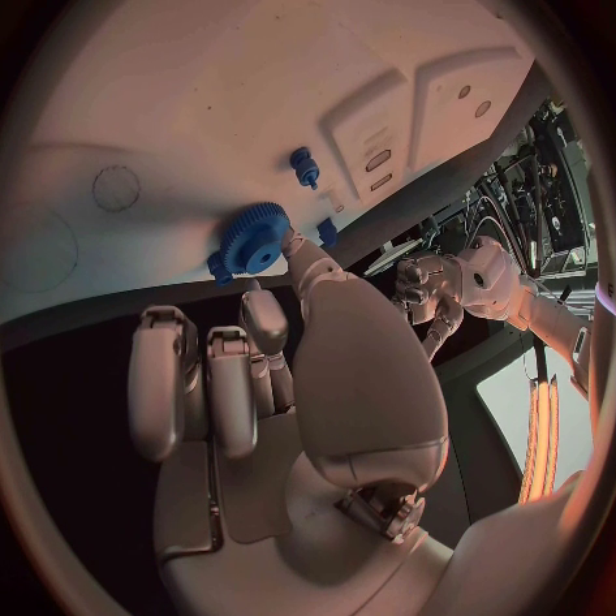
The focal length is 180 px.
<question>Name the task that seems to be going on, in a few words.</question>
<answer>handling blue gear parts</answer>
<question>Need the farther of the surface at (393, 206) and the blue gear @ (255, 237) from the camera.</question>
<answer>The surface at (393, 206).</answer>
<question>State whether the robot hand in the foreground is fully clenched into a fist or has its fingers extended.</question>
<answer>fingers extended</answer>
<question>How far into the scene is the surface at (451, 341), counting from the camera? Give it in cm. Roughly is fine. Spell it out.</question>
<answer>Two hundred thirty centimetres.</answer>
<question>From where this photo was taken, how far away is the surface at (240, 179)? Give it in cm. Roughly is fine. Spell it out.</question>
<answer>Nine centimetres.</answer>
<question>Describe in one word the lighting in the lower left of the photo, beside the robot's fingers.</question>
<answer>dark</answer>
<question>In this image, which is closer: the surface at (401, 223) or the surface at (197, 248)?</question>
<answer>The surface at (197, 248).</answer>
